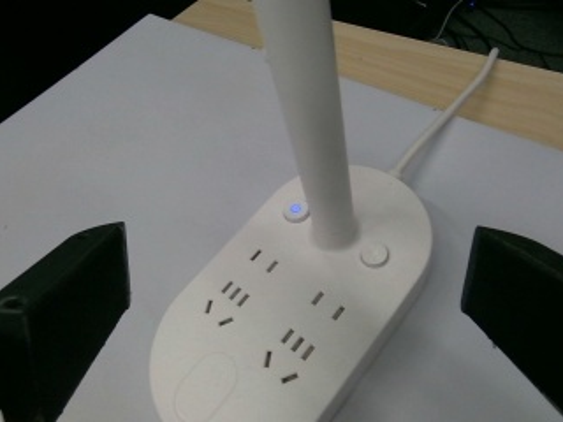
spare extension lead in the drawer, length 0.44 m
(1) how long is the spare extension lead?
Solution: The spare extension lead is 0.44 m long.
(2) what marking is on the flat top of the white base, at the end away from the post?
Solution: There's a faint rounded oval outline on it.
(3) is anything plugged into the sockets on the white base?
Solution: No, they're all empty.
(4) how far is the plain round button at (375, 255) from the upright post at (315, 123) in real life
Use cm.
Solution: approximately 8.9 centimeters
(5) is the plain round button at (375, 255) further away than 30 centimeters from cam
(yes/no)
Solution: no
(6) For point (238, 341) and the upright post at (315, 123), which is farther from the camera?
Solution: point (238, 341)
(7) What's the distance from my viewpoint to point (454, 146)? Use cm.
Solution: approximately 26.7 centimeters
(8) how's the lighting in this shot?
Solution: Fairly dim, with dark areas at the edges.
